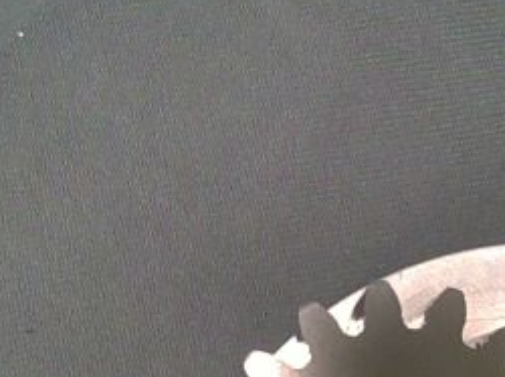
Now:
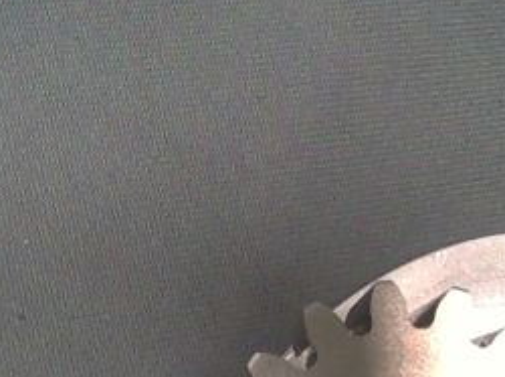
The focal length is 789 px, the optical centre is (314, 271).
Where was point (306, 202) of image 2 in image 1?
[299, 220]
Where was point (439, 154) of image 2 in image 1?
[435, 169]
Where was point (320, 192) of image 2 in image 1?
[313, 210]
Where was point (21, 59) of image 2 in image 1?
[35, 95]
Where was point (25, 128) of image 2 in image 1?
[37, 158]
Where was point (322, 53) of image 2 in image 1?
[317, 76]
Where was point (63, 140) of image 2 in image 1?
[71, 167]
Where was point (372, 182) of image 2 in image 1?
[366, 199]
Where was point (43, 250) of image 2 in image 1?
[51, 270]
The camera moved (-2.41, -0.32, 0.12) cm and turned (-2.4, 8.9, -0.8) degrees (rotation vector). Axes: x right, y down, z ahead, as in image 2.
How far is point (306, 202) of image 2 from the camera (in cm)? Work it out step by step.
Match in image 1: (299, 220)
Lens distortion: small
Corrected for the turn = (299, 220) rotated by (2.4, -8.9, 0.8) degrees = (176, 185)
Disparity in x = 176 - 306 = -130 px
Pixels from centre = 176 - 314 = -138 px
Depth = (focal length * move right - pixels from centre * move ahead) / disparity = (789 * (-2.41) - (-138) * 0.12) / (-130) = (-1901.49 - (-16.56)) / (-130) = -1884.93 / (-130) = 14.5 cm
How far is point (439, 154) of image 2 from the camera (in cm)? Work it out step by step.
Match in image 1: (435, 169)
Lens distortion: small
Corrected for the turn = (435, 169) rotated by (2.4, -8.9, 0.8) degrees = (313, 137)
Disparity in x = 313 - 439 = -126 px
Pixels from centre = 313 - 314 = -1 px
Depth = (focal length * move right - pixels from centre * move ahead) / disparity = (789 * (-2.41) - (-1) * 0.12) / (-126) = (-1901.49 - (-0.12)) / (-126) = -1901.37 / (-126) = 15.1 cm
